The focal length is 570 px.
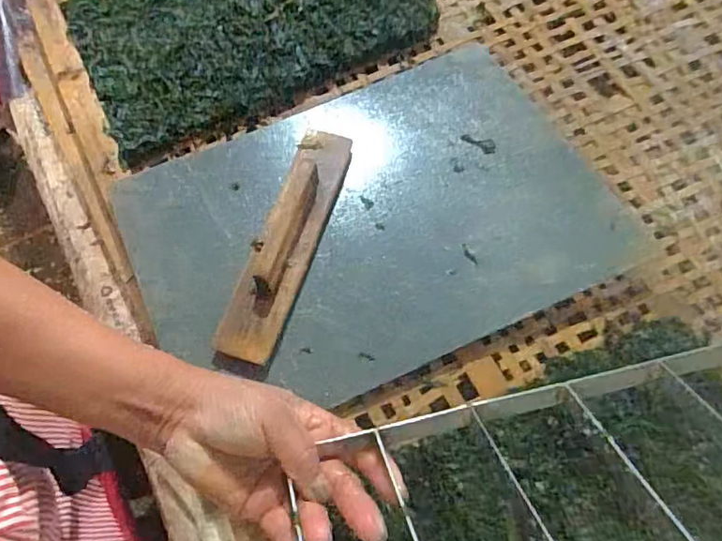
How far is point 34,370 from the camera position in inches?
12.37

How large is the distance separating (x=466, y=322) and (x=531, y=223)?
4.35 inches

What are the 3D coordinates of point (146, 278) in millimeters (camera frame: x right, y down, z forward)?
(-195, 8, 497)

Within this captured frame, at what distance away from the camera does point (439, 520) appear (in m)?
0.434

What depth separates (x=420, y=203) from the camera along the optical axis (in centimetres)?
53.5

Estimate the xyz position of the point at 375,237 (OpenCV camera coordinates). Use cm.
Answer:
(1.1, -3.0, 51.8)

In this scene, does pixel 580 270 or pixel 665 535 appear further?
pixel 580 270

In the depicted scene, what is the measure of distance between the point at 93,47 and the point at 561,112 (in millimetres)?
508

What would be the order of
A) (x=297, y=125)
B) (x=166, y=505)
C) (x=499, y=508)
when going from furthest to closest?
1. (x=297, y=125)
2. (x=166, y=505)
3. (x=499, y=508)

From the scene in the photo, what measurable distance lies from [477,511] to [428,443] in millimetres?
57

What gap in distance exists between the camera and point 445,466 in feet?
1.471

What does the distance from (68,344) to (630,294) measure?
0.459 m

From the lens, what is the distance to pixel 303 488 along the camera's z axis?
32.7 centimetres

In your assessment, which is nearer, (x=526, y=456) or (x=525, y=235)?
(x=526, y=456)

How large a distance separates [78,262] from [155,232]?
12.3cm

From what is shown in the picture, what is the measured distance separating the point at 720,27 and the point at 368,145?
0.412 m

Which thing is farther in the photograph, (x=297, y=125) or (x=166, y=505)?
(x=297, y=125)

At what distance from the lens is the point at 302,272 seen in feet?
1.609

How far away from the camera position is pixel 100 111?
56.7 cm

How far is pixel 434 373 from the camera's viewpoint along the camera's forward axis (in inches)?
19.30

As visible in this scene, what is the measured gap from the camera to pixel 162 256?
502 millimetres

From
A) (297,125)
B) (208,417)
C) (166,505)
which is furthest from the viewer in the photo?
(297,125)

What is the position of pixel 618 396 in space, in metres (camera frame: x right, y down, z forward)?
(0.196, 0.097, 0.480)
